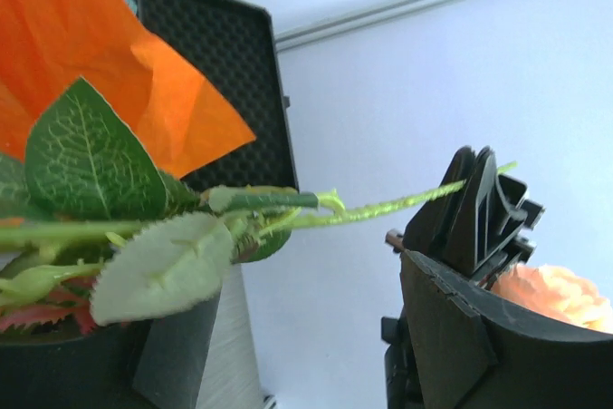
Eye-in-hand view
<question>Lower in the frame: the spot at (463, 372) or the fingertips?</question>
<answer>In the frame, the spot at (463, 372) appears lower than the fingertips.</answer>
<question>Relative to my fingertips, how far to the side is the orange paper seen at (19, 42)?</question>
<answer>Looks like 129 millimetres to the left.</answer>
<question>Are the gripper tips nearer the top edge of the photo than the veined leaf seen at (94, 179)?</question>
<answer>No.</answer>
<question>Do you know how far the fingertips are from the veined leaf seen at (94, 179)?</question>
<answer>roughly 77 millimetres</answer>
